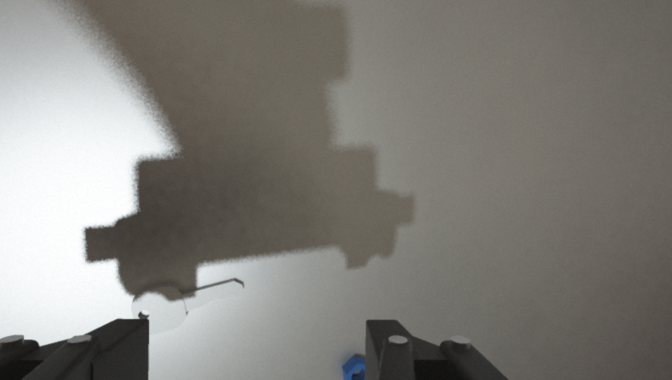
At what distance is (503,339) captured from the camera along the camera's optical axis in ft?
0.727

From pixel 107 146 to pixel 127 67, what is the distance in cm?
3.0

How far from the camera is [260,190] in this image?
0.159 m

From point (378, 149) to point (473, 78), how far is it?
0.213 feet

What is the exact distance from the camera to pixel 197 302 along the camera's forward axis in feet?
0.505

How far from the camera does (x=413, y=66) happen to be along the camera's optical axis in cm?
17.6

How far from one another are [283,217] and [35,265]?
0.302ft

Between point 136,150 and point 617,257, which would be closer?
point 136,150

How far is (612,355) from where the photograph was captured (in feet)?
0.857

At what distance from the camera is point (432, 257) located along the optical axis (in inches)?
7.68

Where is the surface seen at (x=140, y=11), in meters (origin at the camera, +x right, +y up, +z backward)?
(-0.072, 0.065, -0.136)

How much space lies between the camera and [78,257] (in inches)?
5.49

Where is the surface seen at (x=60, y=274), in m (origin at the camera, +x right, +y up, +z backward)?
(-0.103, -0.032, -0.138)

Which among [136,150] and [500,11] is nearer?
[136,150]

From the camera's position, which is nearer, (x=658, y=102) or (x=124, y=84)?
(x=124, y=84)

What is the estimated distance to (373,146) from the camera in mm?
175

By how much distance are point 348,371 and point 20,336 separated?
0.135 metres
